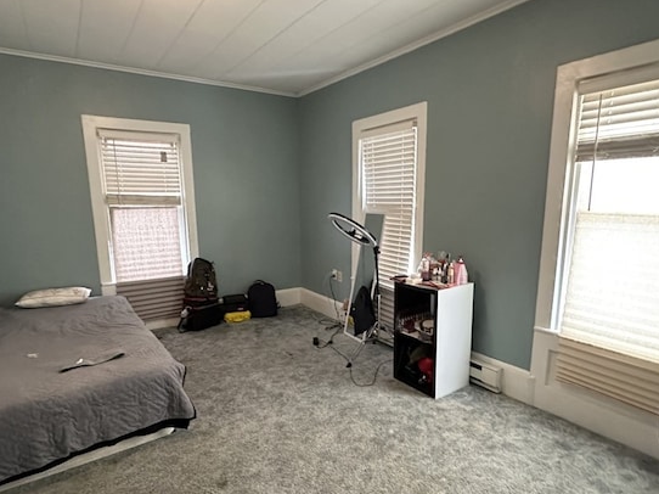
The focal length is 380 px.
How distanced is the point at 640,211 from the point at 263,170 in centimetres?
340

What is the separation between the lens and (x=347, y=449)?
78.3 inches

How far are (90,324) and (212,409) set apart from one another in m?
1.14

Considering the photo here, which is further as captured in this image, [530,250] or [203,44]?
[203,44]

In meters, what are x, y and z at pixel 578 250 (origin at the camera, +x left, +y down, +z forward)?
(-1.41, 0.02, 2.18)

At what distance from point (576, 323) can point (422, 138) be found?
1661 mm

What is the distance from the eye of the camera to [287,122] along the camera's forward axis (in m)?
4.44

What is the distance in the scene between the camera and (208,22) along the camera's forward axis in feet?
8.41

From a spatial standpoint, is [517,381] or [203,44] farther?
[203,44]

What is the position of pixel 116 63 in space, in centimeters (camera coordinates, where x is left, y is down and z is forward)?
(189, -162, 337)

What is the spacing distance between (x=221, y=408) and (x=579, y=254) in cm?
235

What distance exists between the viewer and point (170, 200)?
3.83 meters

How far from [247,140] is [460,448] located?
3.53 m

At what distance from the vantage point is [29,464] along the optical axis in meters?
1.66

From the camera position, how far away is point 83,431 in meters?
1.79

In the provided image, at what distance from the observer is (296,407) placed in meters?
2.41

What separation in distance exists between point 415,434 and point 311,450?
0.60 meters

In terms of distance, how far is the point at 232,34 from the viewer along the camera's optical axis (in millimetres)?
2760

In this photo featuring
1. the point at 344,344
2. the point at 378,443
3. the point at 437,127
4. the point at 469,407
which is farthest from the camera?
the point at 344,344

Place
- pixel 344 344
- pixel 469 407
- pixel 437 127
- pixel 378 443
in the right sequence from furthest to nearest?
pixel 344 344 → pixel 437 127 → pixel 469 407 → pixel 378 443

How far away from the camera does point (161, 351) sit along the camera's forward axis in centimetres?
226

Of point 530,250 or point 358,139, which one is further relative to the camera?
point 358,139

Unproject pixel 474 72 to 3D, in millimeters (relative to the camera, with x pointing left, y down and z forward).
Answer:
(-966, -1159, 2589)
